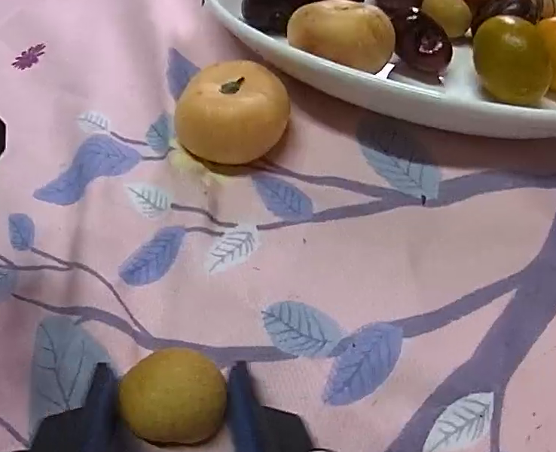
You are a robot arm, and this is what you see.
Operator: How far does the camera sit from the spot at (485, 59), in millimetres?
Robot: I'd estimate 181 mm.
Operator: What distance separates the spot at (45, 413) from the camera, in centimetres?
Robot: Depth: 11.5 cm.
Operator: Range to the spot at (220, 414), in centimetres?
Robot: Approximately 11.0 cm.
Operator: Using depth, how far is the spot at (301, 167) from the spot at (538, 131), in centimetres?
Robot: ~9.6 cm
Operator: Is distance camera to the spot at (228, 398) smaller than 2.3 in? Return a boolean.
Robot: False
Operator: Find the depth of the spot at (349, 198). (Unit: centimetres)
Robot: Somewhere near 16.7 cm.
